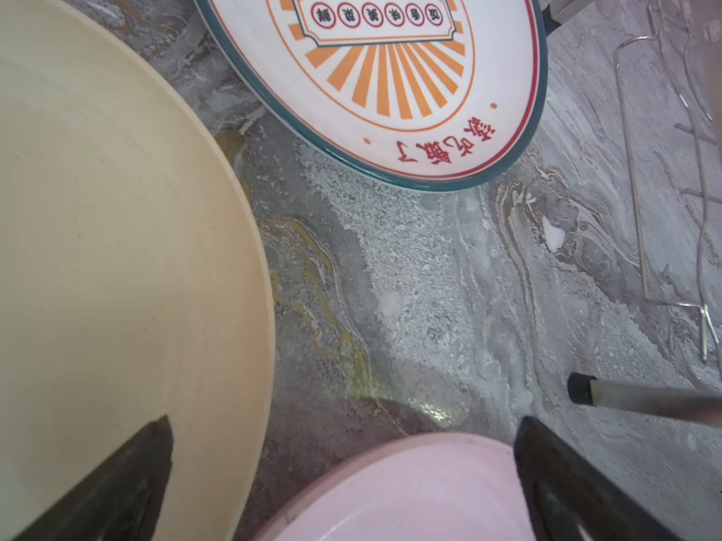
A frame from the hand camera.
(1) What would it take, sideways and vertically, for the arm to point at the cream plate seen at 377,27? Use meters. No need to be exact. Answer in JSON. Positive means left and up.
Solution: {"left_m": -0.02, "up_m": 0.10}
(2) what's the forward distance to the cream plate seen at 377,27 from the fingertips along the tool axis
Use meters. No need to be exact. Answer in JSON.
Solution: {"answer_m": 0.14}
